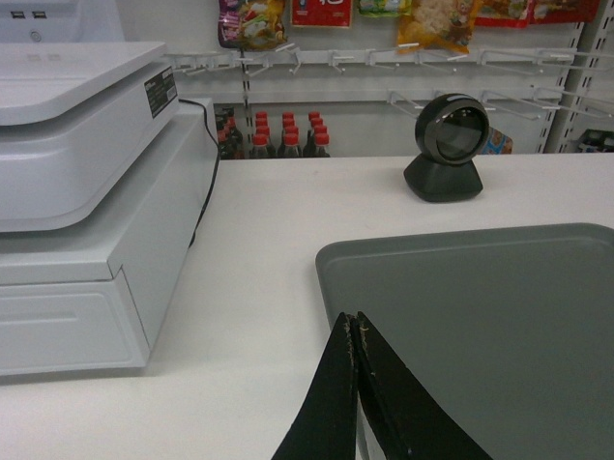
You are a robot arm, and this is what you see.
Find which of the spot at 587,64 and the spot at 307,175 lies farther from the camera. Answer in a sentence. Given the spot at 587,64 and the spot at 307,175, the farther one from the lens is the spot at 587,64.
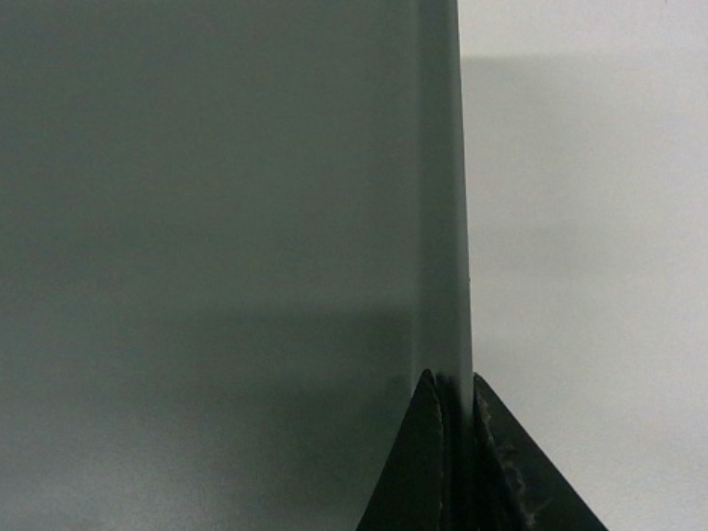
Find which of the spot at 428,109 and the spot at 195,17 lies farther from the camera. Answer in a sentence. Given the spot at 428,109 and the spot at 195,17, the farther one from the lens is the spot at 195,17.
